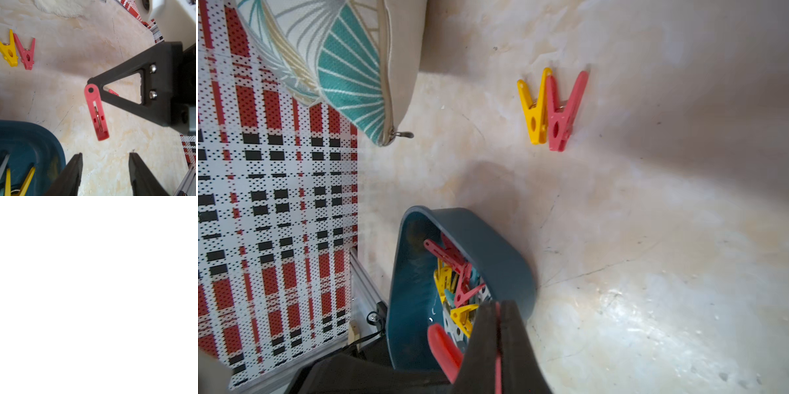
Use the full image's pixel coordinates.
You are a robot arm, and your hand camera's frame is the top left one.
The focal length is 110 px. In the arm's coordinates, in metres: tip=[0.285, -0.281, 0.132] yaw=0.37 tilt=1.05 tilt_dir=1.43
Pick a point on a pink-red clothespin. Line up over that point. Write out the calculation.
Pink-red clothespin: pixel (26, 52)
Spot straight below the gripper: (57, 152)
Gap right in the picture ≈ -0.076 m
Gap up in the picture ≈ 0.137 m
Picture right, in the arm's axes = (cos(yaw), sin(yaw)) = (cos(0.37), sin(0.37)) = (0.932, 0.362)
Picture up, in the arm's axes = (-sin(yaw), cos(yaw)) = (-0.362, 0.932)
Move = gap right × picture right + gap up × picture up = -0.076 × (0.932, 0.362) + 0.137 × (-0.362, 0.932) = (-0.120, 0.100) m
Goal = tip + move = (0.285, -0.281) + (-0.120, 0.100) = (0.165, -0.181) m
Distance to move = √((-0.120)² + 0.100²) = 0.156 m
Lined up to begin with (within 0.02 m)? 0.156 ≥ 0.02, so no
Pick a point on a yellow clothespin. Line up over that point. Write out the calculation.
Yellow clothespin: pixel (5, 49)
Spot straight below the gripper: (57, 152)
Gap right in the picture ≈ -0.099 m
Gap up in the picture ≈ 0.129 m
Picture right, in the arm's axes = (cos(yaw), sin(yaw)) = (cos(0.37), sin(0.37)) = (0.932, 0.362)
Picture up, in the arm's axes = (-sin(yaw), cos(yaw)) = (-0.362, 0.932)
Move = gap right × picture right + gap up × picture up = -0.099 × (0.932, 0.362) + 0.129 × (-0.362, 0.932) = (-0.139, 0.084) m
Goal = tip + move = (0.285, -0.281) + (-0.139, 0.084) = (0.146, -0.197) m
Distance to move = √((-0.139)² + 0.084²) = 0.162 m
Lined up to begin with (within 0.02 m)? 0.162 ≥ 0.02, so no
